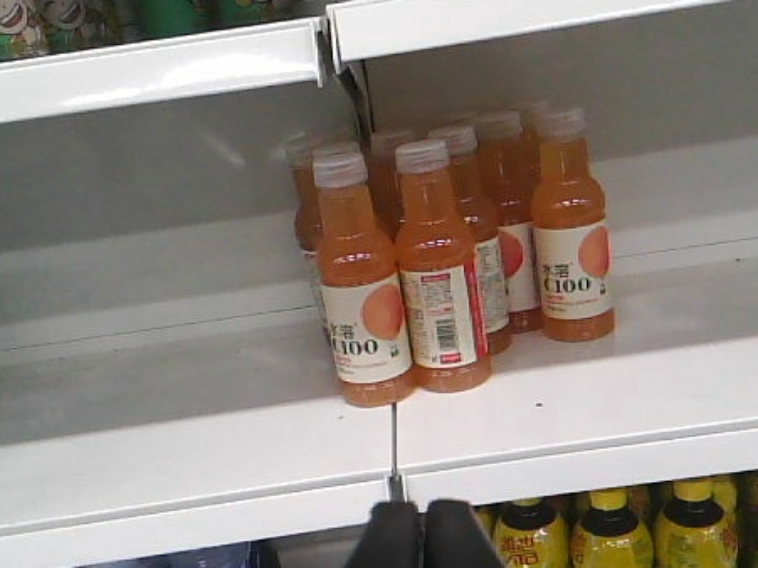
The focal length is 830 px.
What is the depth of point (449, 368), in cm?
66.8
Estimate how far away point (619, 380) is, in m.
0.66
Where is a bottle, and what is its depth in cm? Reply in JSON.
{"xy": [436, 249], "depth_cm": 63.6}
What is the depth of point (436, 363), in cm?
66.9
